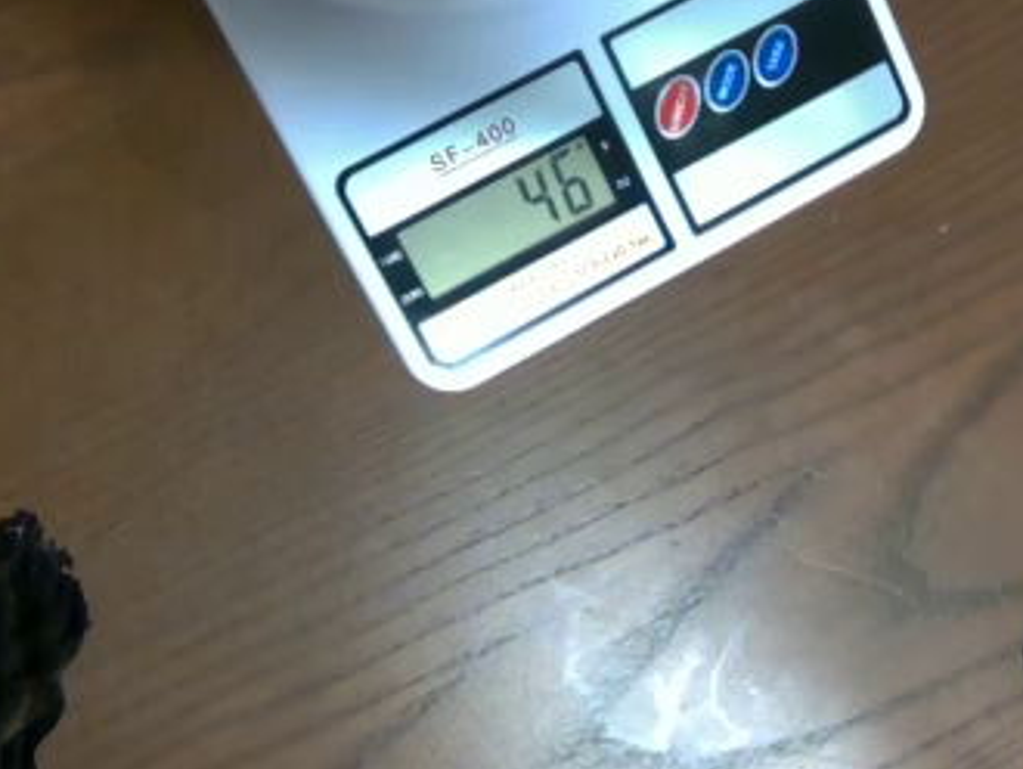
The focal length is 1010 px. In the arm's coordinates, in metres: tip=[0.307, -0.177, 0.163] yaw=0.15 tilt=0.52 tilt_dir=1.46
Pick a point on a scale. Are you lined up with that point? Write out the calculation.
Scale: pixel (578, 82)
Going straight down, the gripper lands at: (464, 392)
Gap right in the image: about 0.026 m
Gap up in the image: about 0.078 m
Image right, in the arm's axes = (cos(yaw), sin(yaw)) = (cos(0.15), sin(0.15)) = (0.989, 0.149)
Image up, in the arm's axes = (-sin(yaw), cos(yaw)) = (-0.149, 0.989)
Move = gap right * image right + gap up * image up = 0.026 * (0.989, 0.149) + 0.078 * (-0.149, 0.989) = (0.014, 0.081) m
New position = tip + move = (0.307, -0.177) + (0.014, 0.081) = (0.321, -0.096) m
Length of the move = sqrt(0.014^2 + 0.081^2) = 0.082 m
Lined up (within 0.02 m)? 0.082 >= 0.02, so no
